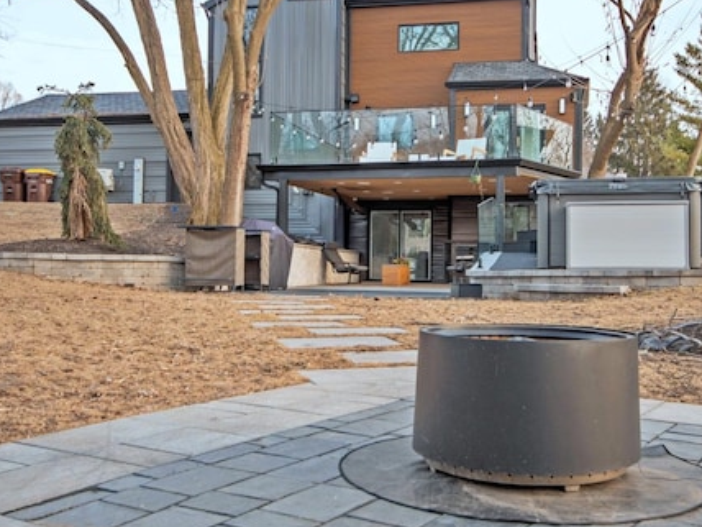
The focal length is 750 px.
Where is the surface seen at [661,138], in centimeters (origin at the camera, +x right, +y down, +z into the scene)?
(1465, -588, 3438)

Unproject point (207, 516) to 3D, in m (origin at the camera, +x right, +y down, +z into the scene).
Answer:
(-0.48, 0.84, 2.52)

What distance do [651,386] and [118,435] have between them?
139 inches

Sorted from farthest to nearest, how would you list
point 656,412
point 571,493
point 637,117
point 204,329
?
1. point 637,117
2. point 204,329
3. point 656,412
4. point 571,493

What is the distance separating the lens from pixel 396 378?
18.1ft

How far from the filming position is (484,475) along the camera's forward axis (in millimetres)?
2766

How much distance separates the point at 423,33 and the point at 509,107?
5.75 meters

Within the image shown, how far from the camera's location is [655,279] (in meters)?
12.5

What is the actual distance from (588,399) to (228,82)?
12383 millimetres

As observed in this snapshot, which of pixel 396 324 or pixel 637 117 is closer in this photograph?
pixel 396 324

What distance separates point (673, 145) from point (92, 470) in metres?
32.1

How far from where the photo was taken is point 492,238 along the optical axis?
1570 cm

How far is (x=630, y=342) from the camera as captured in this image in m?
2.91

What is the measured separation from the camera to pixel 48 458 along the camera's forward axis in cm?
330

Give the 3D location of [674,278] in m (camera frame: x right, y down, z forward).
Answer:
(5.48, 0.25, 12.36)

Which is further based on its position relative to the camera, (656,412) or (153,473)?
(656,412)

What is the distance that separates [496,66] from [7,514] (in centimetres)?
1913

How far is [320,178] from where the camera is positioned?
17675 mm

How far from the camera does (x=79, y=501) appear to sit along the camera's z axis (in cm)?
270

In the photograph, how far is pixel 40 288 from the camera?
32.4 ft

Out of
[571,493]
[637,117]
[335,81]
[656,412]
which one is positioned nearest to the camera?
[571,493]

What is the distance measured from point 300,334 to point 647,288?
23.7 feet

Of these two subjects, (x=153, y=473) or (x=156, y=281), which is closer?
(x=153, y=473)
